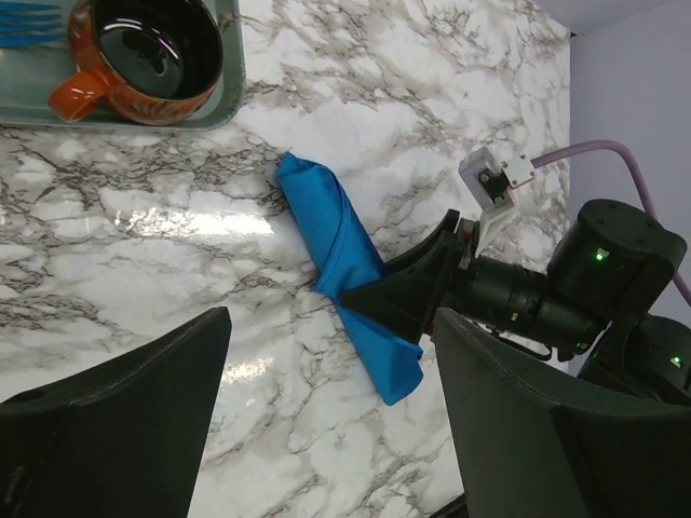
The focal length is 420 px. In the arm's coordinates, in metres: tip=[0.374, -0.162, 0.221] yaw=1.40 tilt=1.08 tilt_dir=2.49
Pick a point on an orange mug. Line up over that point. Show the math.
Orange mug: pixel (151, 49)
Going straight down, the gripper lands at: (156, 295)
Offset right in the picture ≈ -0.014 m
Offset up in the picture ≈ 0.162 m
Picture right, in the arm's axes = (cos(yaw), sin(yaw)) = (cos(1.40), sin(1.40)) = (0.170, 0.985)
Picture up, in the arm's axes = (-sin(yaw), cos(yaw)) = (-0.985, 0.170)
Move = offset right × picture right + offset up × picture up = -0.014 × (0.170, 0.985) + 0.162 × (-0.985, 0.170) = (-0.162, 0.014) m
Target = tip + move = (0.374, -0.162) + (-0.162, 0.014) = (0.212, -0.148) m
Length of the move = √((-0.162)² + 0.014²) = 0.163 m
Lined up to begin with (within 0.02 m)? 0.163 ≥ 0.02, so no
